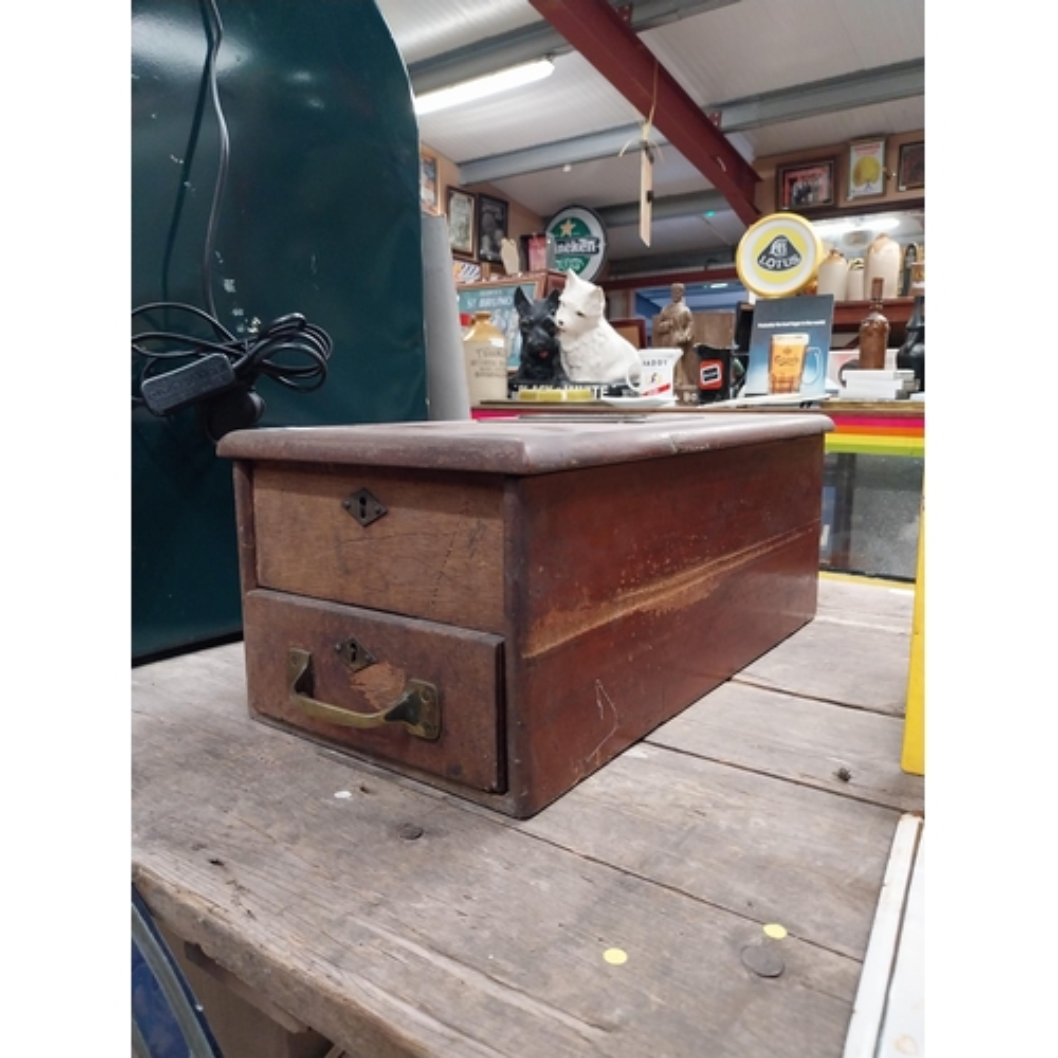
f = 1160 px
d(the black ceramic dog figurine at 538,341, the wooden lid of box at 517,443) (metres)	1.490
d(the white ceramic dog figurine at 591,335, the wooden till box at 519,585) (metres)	1.514
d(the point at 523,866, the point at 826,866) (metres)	0.214
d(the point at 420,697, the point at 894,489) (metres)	1.304
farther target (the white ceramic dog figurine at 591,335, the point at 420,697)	white ceramic dog figurine at 591,335
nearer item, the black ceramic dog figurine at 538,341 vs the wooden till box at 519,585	wooden till box
